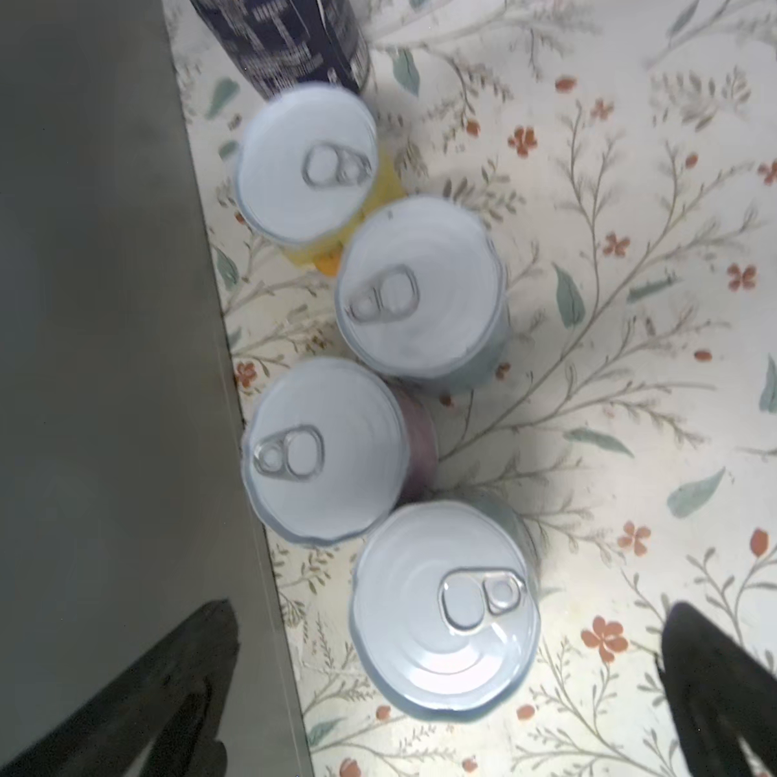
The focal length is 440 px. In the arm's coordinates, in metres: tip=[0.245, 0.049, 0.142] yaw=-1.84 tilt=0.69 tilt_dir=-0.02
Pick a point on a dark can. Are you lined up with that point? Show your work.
Dark can: pixel (291, 41)
Where the gripper would land if it went straight down: (483, 559)
Offset right in the picture ≈ -0.093 m
Offset up in the picture ≈ 0.235 m
Picture right, in the arm's axes = (cos(yaw), sin(yaw)) = (cos(-1.84), sin(-1.84)) = (-0.266, -0.964)
Picture up, in the arm's axes = (-sin(yaw), cos(yaw)) = (0.964, -0.266)
Move = offset right × picture right + offset up × picture up = -0.093 × (-0.266, -0.964) + 0.235 × (0.964, -0.266) = (0.251, 0.027) m
New position = tip + move = (0.245, 0.049) + (0.251, 0.027) = (0.496, 0.076) m
Distance to move = √(0.251² + 0.027²) = 0.252 m
Lined up (within 0.02 m)? 0.252 ≥ 0.02, so no
